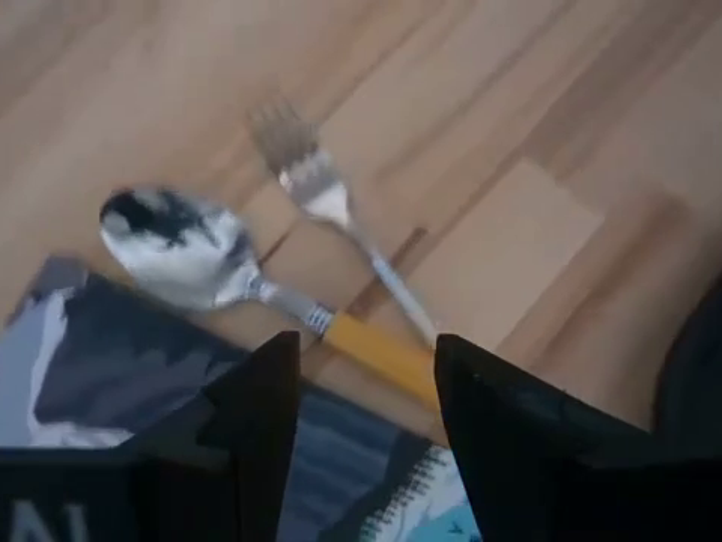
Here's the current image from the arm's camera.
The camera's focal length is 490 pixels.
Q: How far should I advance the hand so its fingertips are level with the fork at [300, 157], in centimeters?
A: 10.7
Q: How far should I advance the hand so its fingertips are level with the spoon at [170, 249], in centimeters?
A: 8.2
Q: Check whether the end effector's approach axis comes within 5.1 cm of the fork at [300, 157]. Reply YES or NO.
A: YES
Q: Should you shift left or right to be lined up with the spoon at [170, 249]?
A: left
